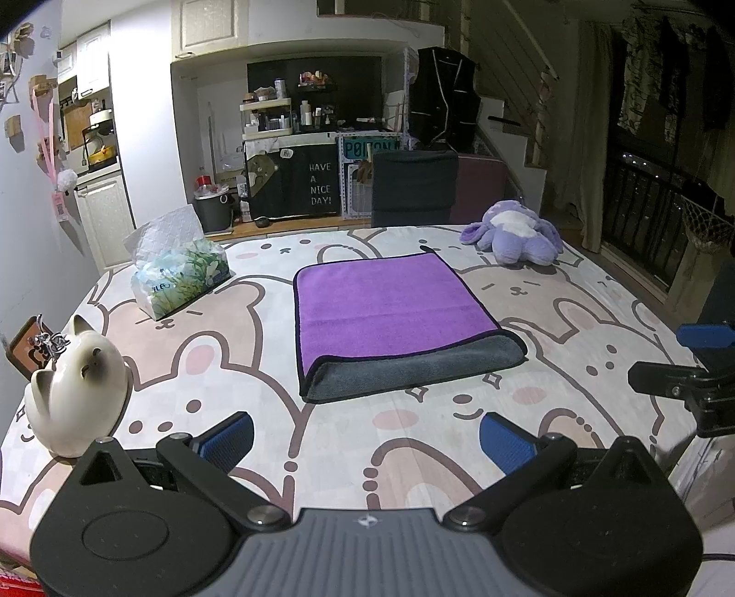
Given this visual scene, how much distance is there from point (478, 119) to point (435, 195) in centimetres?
108.7

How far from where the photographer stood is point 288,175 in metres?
2.05

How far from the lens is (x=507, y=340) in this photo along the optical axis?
1.429ft

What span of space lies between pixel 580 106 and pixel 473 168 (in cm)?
165.5

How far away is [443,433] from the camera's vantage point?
35.5 centimetres

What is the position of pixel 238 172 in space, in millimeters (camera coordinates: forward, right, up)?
(2234, -958, 1223)

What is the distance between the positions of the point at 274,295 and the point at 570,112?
10.598 ft

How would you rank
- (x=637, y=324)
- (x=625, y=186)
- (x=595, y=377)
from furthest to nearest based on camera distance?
(x=625, y=186), (x=637, y=324), (x=595, y=377)

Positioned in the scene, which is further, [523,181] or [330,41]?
[523,181]

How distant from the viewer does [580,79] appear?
1964mm

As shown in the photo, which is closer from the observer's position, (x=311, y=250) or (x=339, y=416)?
(x=339, y=416)

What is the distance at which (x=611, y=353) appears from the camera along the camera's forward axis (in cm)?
45.0

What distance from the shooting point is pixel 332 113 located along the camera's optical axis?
1.90 metres

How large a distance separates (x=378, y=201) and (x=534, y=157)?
169.3 cm

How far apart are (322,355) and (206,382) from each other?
6.19 inches

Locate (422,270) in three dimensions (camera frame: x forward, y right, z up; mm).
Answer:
(629, 106, 122)

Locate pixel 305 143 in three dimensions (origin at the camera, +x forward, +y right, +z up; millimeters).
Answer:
(1935, -392, 1236)

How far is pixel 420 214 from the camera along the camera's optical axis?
1.44 m

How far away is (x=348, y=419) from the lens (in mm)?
371

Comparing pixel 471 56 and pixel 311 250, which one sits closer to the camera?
pixel 311 250

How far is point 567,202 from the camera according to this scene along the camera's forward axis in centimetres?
271.9

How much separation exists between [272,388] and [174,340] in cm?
20.5

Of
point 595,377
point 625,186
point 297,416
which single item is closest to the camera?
point 297,416
